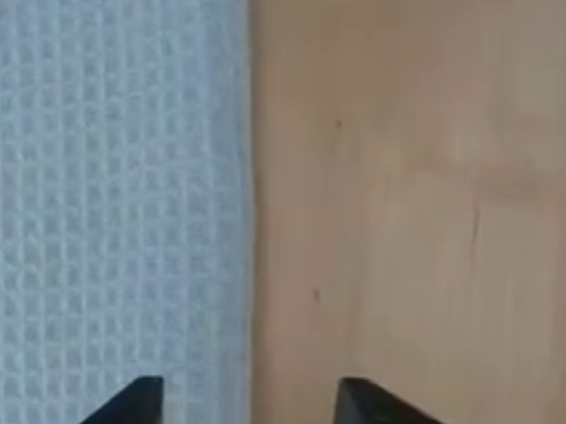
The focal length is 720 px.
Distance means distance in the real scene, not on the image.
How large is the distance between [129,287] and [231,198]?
0.041 metres

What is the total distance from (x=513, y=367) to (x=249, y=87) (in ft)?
0.362

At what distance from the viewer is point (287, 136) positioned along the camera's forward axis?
0.220 meters

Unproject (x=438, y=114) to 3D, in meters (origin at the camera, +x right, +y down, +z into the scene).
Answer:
(0.043, -0.027, 0.215)

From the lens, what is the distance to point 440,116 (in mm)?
215

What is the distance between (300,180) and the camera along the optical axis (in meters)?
0.216

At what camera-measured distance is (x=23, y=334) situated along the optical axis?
0.216 metres

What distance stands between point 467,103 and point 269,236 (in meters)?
0.067

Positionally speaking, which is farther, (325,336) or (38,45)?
(38,45)

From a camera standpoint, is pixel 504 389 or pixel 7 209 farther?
pixel 7 209

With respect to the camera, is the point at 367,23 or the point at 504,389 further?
the point at 367,23

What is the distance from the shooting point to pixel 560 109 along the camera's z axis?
8.32 inches

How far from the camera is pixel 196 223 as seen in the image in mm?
217

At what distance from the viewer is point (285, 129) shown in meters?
0.220

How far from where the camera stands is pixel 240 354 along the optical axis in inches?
8.10

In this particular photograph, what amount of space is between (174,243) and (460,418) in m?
0.095

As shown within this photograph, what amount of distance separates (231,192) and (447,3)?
82mm

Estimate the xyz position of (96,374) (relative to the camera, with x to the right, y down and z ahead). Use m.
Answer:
(-0.057, 0.049, 0.209)

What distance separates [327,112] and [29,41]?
104 mm

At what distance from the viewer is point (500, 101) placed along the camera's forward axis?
21.4cm

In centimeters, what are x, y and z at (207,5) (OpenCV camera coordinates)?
(-2.5, -6.5, 23.4)
